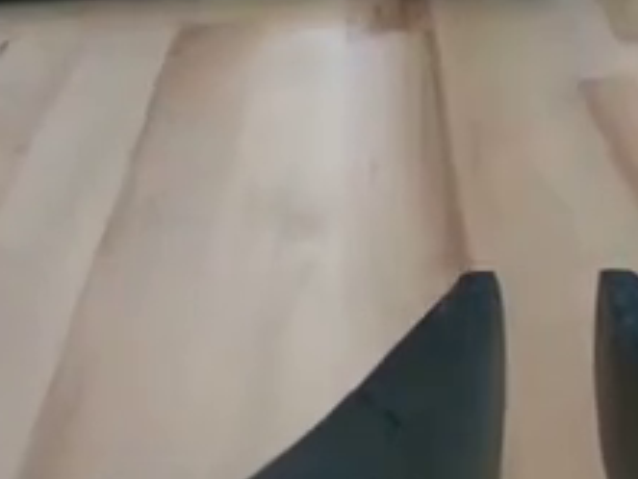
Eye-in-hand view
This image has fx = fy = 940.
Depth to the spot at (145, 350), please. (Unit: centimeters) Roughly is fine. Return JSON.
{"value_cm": 33}
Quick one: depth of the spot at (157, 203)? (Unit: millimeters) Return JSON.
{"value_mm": 392}
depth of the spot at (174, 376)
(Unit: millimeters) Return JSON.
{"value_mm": 315}
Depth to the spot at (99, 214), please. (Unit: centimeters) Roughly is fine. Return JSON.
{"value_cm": 39}
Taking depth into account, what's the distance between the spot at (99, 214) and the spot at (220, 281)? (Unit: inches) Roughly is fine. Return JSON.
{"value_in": 3}
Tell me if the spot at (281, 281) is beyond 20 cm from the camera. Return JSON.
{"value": true}
